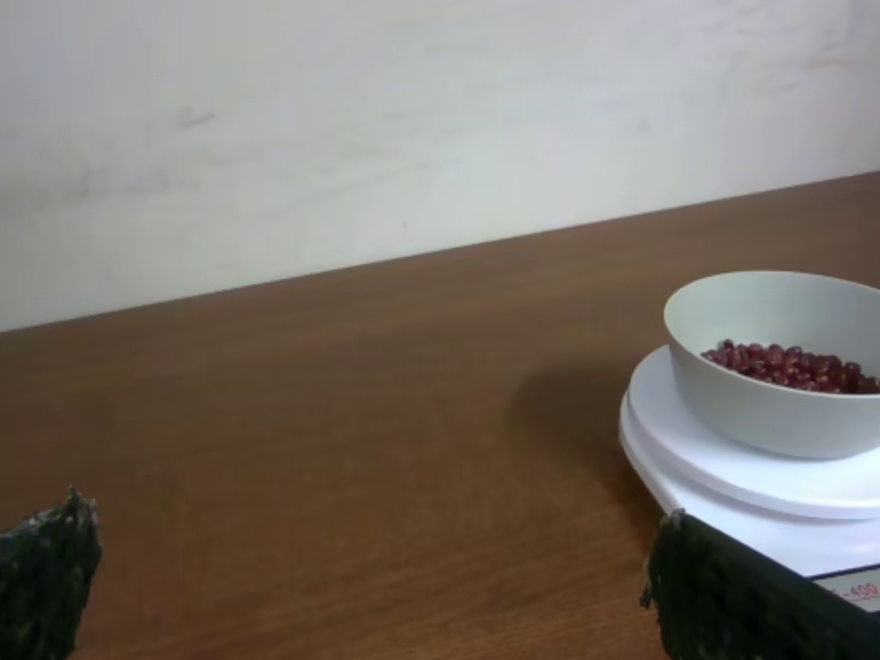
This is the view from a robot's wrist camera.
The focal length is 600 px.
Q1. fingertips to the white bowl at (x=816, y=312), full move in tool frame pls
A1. Right 0.240 m, down 0.063 m and forward 0.228 m.

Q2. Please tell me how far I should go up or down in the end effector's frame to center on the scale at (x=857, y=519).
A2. Down 0.117 m.

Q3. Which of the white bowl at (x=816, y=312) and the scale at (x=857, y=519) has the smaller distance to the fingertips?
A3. The scale.

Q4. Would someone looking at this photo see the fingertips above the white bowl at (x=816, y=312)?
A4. No.

